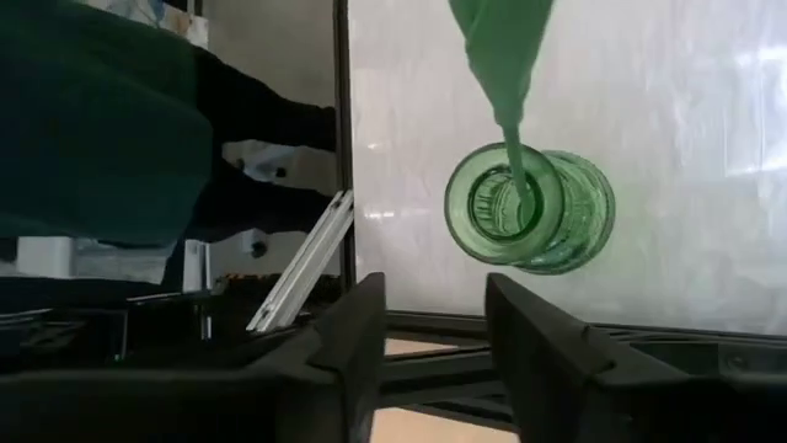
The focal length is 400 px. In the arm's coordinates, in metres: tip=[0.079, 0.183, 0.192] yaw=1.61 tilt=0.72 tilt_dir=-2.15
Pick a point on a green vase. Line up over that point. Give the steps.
Green vase: at (542, 233)
Going straight down, the gripper lands at: (580, 260)
Error right in the picture ~ 0.010 m, after correcting for the viewing angle (in raw pixels, the point is left of the landing spot)
Error up in the picture ~ 0.018 m
Picture right, in the arm's axes = (cos(yaw), sin(yaw)) = (cos(1.61), sin(1.61)) = (-0.039, 0.999)
Picture up, in the arm's axes = (-sin(yaw), cos(yaw)) = (-0.999, -0.039)
Move = error right * picture right + error up * picture up = 0.010 * (-0.039, 0.999) + 0.018 * (-0.999, -0.039) = (-0.018, 0.009) m
Target = tip + move = (0.079, 0.183) + (-0.018, 0.009) = (0.061, 0.192) m
Distance to move = sqrt((-0.018)**2 + 0.009**2) = 0.02012 m
Lined up already (within 0.02 m)? 0.02012 >= 0.02, so no
